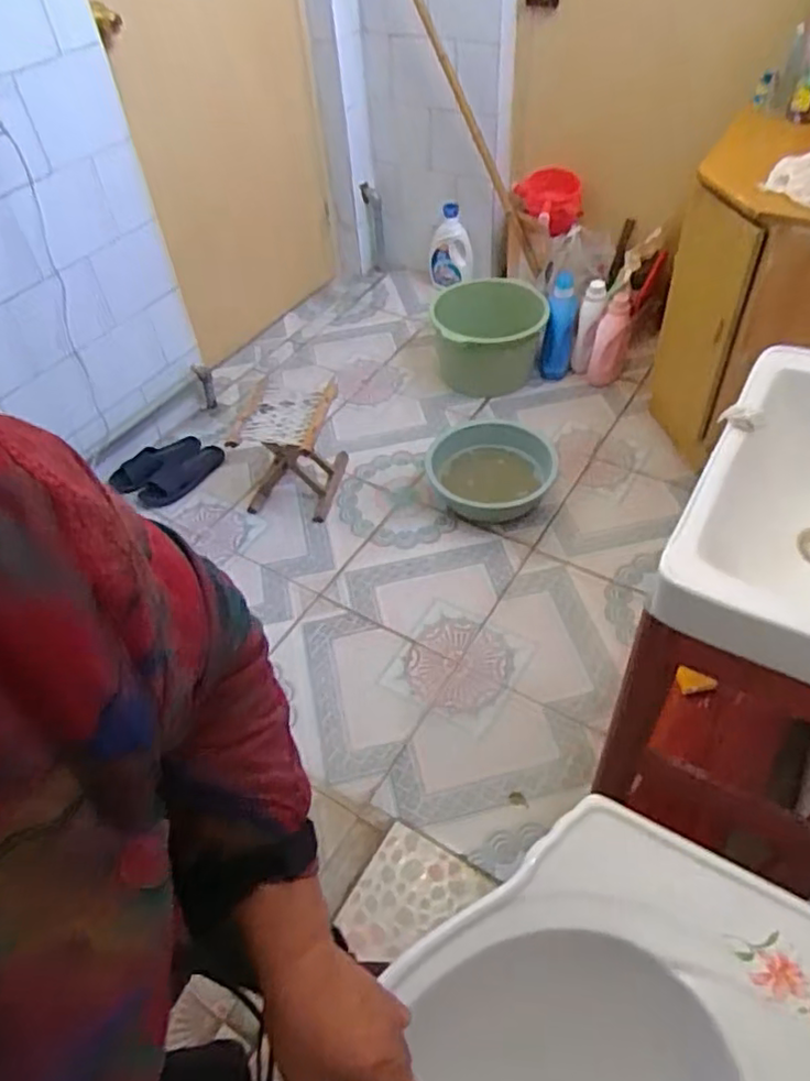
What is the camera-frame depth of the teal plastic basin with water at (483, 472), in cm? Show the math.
Edge pixels: (425, 471), (557, 471)
True size across the view ≈ 36.2 cm
Size in pixels = 557 − 425 = 132 px
Focal length ≈ 690 px
Distance = focal length × true size / size in pixels = 690 × 36.2 / 132 = 189.2 cm
